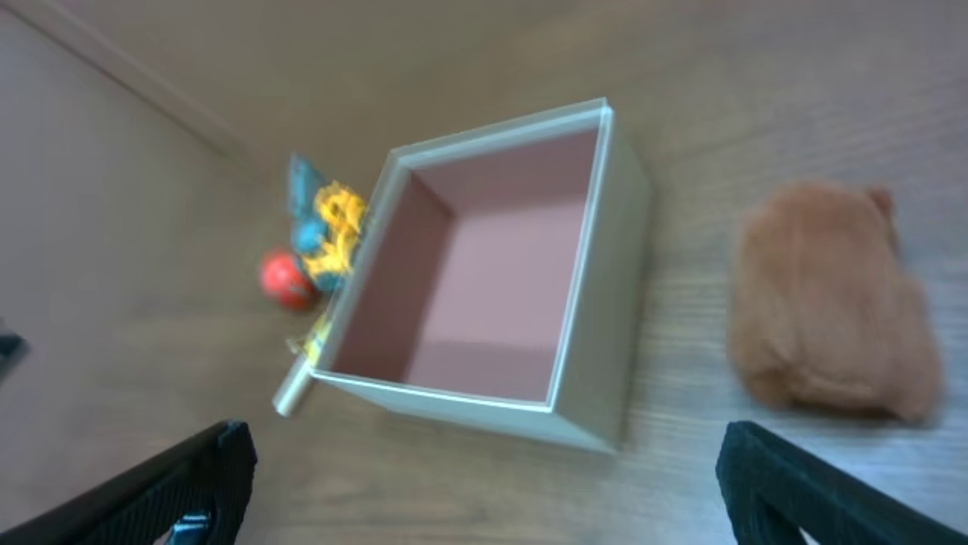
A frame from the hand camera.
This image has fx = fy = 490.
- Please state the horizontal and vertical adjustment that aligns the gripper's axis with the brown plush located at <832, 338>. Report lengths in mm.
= 146 to the right, then 38 down
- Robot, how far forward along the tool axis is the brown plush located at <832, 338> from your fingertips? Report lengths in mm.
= 102
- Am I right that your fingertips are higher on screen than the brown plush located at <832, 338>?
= no
